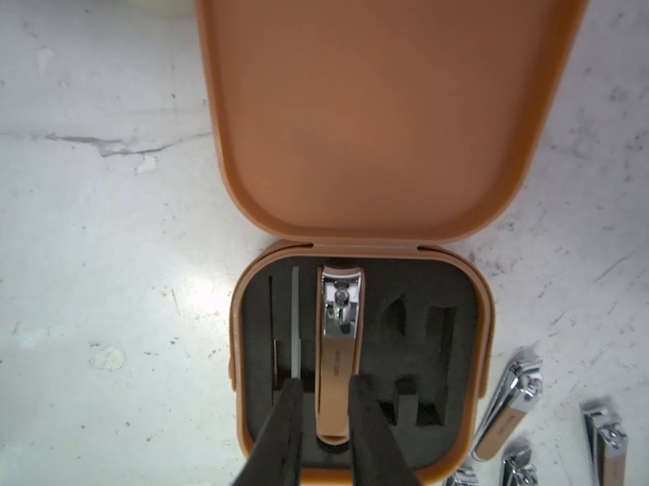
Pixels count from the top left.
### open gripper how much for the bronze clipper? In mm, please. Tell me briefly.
The estimated width of the bronze clipper is 17 millimeters.

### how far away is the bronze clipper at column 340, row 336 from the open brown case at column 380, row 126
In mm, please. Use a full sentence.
Taking depth into account, the open brown case and the bronze clipper are 77 millimeters apart.

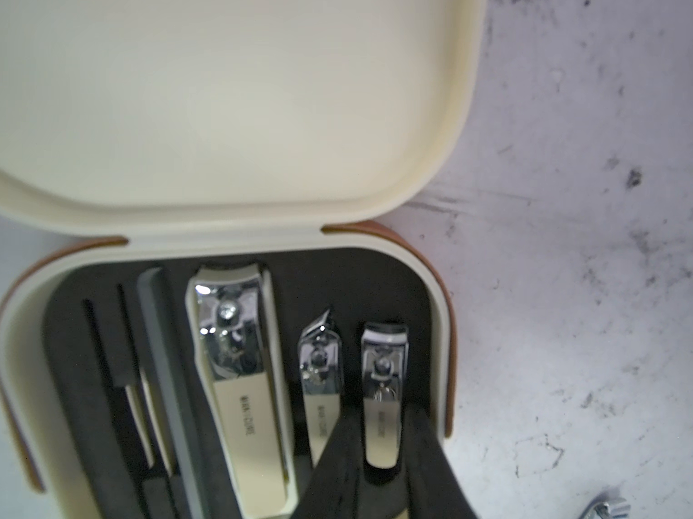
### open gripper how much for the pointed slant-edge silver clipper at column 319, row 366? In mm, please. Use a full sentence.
The estimated width of the pointed slant-edge silver clipper at column 319, row 366 is 11 millimeters.

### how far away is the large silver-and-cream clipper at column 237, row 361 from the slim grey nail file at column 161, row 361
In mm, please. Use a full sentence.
Taking depth into account, the slim grey nail file and the large silver-and-cream clipper at column 237, row 361 are 19 millimeters apart.

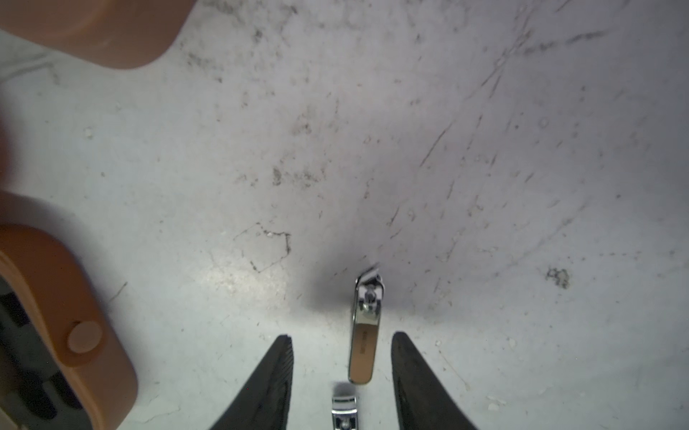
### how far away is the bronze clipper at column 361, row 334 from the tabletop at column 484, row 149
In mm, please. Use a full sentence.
Taking depth into account, the tabletop and the bronze clipper are 92 millimeters apart.

